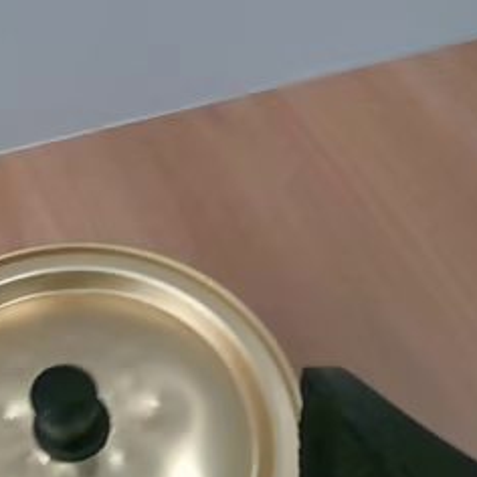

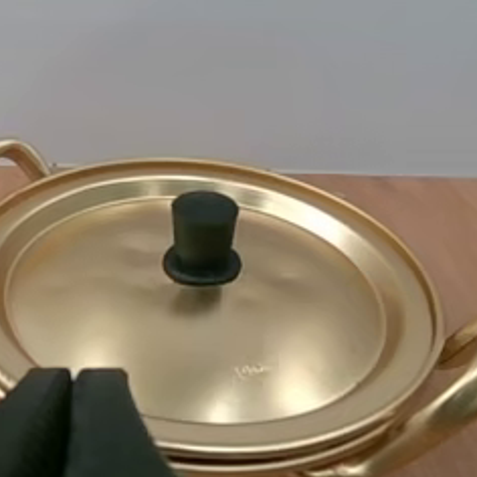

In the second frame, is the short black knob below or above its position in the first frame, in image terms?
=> above
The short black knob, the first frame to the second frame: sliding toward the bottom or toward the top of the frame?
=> toward the top
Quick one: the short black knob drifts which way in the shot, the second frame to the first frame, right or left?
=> left
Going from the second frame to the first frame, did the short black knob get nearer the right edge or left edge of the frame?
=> left edge
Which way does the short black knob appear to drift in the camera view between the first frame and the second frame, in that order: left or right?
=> right
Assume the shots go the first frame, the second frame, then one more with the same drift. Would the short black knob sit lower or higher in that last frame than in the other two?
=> higher
